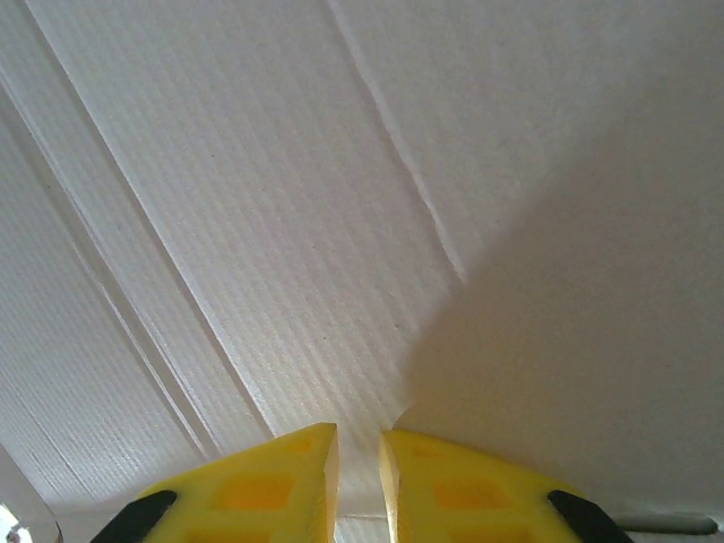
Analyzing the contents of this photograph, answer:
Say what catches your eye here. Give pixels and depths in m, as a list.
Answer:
- paper box (284,204): 0.081 m

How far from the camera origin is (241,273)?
0.306ft

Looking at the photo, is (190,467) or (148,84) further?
(190,467)

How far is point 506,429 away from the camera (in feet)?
0.253

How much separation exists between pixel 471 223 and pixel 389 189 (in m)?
0.014

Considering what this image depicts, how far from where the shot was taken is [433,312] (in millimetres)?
74

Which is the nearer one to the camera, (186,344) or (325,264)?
(325,264)

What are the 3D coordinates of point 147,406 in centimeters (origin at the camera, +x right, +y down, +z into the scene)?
(-6.7, 4.1, 13.9)

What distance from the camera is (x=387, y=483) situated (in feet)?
0.301

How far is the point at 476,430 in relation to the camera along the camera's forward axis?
8.0 centimetres

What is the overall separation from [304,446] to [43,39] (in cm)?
10.6

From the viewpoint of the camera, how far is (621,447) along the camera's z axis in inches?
2.69

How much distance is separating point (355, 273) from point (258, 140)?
2.9 centimetres

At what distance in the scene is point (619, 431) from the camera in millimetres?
68

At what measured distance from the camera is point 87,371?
15.2 centimetres

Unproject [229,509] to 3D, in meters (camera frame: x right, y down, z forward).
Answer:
(-0.018, 0.033, 0.061)

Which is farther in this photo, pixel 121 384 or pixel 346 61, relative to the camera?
pixel 121 384

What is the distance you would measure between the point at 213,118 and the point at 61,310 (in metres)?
0.101
